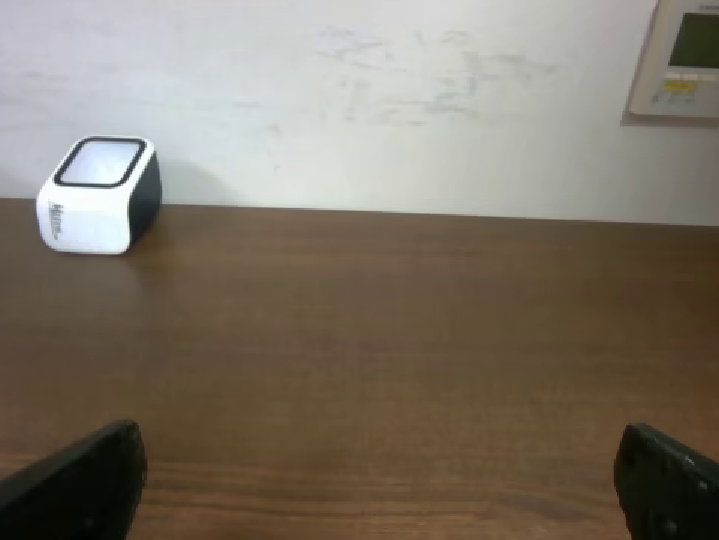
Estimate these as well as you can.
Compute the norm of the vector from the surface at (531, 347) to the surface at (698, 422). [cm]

Somewhere around 12.4 centimetres.

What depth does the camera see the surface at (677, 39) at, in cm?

Somewhere near 51.3 centimetres.

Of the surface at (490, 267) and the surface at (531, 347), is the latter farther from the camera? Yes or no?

no

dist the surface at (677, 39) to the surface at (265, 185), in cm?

~49.8 centimetres

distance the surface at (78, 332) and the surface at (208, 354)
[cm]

Just about 11.2 centimetres.

